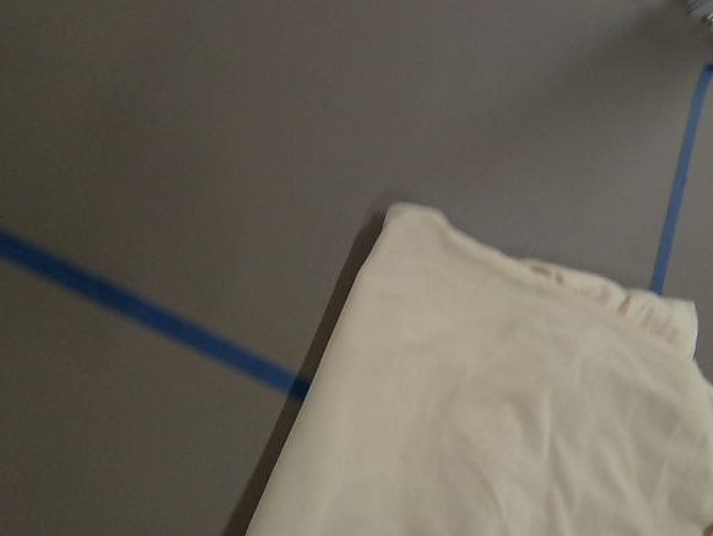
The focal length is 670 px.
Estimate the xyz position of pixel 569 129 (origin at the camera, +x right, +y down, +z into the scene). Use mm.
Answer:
(127, -83, 397)

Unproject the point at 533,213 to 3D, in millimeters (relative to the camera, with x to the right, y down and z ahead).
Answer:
(98, -30, 370)

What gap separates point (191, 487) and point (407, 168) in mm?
180

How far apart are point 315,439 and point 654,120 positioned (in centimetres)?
31.2

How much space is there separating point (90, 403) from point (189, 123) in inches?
4.86

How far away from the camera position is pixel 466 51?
375 mm

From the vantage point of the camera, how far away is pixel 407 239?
1.048ft

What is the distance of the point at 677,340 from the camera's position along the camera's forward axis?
392 mm

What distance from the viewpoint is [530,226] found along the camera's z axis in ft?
1.202

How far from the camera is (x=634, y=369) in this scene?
37.1cm

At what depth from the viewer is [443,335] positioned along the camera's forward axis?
317mm

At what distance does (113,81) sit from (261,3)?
8.5 cm

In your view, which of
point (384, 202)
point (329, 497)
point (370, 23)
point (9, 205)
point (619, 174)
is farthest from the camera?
point (619, 174)

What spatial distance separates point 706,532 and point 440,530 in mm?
171

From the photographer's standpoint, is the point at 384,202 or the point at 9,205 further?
the point at 384,202

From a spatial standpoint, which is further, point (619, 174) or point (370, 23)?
point (619, 174)

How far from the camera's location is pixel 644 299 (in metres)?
0.387

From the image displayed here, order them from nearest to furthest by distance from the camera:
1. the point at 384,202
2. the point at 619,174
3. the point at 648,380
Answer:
the point at 384,202 → the point at 648,380 → the point at 619,174

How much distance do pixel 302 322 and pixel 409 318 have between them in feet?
0.165

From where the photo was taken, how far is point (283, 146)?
1.022 feet

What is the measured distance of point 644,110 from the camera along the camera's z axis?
0.432 metres

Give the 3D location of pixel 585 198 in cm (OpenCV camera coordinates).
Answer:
(13.4, -4.1, 39.0)
